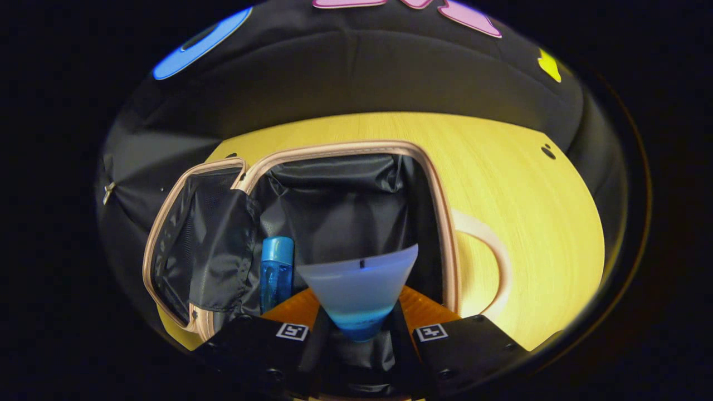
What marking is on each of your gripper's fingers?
A black-and-white square marker

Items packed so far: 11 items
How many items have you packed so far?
I have packed 11 items so far.

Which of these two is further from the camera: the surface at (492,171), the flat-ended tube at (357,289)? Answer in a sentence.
In this photo, of the surface at (492,171) and the flat-ended tube at (357,289), the more distant one is the surface at (492,171).

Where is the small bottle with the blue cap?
It is inside the open bag, to the left of the tube.

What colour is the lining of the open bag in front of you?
Black

